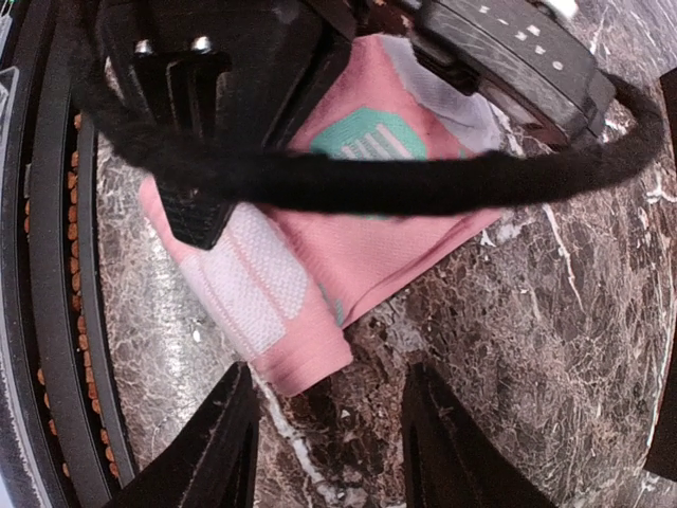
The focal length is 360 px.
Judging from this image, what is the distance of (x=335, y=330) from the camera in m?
0.114

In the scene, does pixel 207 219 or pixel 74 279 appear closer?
pixel 207 219

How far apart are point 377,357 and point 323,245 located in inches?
2.15

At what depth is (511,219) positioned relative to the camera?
16.9cm

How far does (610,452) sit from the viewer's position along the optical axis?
0.168 metres

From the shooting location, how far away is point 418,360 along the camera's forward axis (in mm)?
154

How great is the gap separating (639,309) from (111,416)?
1.027 feet

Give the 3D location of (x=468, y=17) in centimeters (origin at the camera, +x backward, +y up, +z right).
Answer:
(-6.5, 5.3, 3.1)

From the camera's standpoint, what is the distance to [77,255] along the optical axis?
0.141m

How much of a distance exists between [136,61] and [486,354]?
0.183m

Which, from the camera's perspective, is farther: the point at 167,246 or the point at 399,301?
the point at 399,301

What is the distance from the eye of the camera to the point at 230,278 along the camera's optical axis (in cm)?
11.1

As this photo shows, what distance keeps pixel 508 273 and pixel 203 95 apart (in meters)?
0.157

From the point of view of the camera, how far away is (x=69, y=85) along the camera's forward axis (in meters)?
0.142

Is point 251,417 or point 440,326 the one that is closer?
point 251,417

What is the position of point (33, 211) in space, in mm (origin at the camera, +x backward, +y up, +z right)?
(-134, 21, -141)

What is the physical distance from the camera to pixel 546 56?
0.061 m
